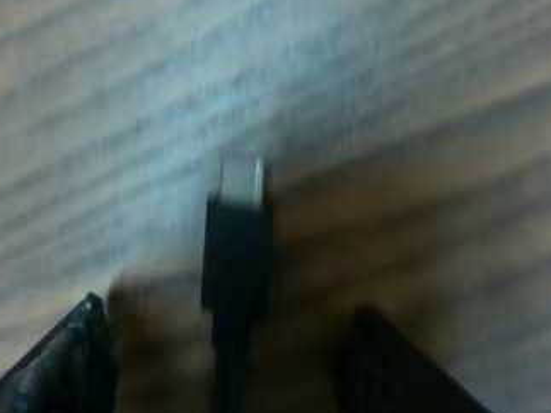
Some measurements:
Input: Across and up/down, how far is the charger at (237,241) from where the TCP is pointing in cm? Answer in JSON. Count right and up as positive.
Output: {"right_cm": 0.0, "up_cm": 1.3}
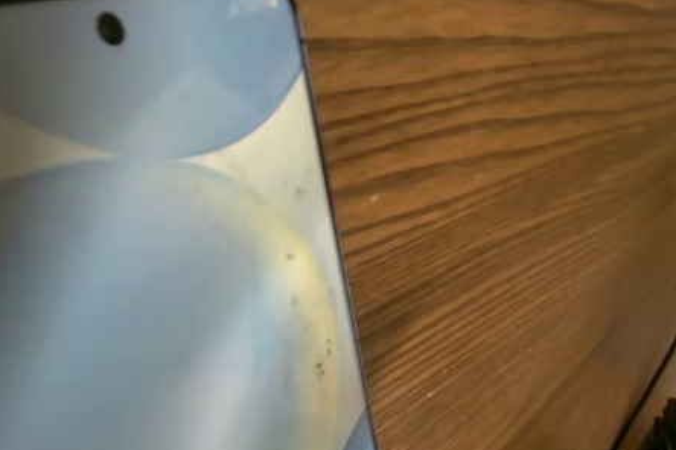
Input: Across and up/down, how far is the phone at (98,291) from where the TCP is pointing in cm? Answer in JSON. Positive means right and up.
Output: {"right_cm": -4.1, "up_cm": 3.7}
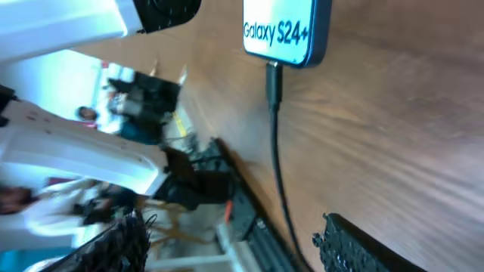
Input: Across and up/down, how far is the charger at (274,83) from where the TCP is pointing in cm? Answer in JSON. Count right and up as positive.
Output: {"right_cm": 1.8, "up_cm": 4.2}
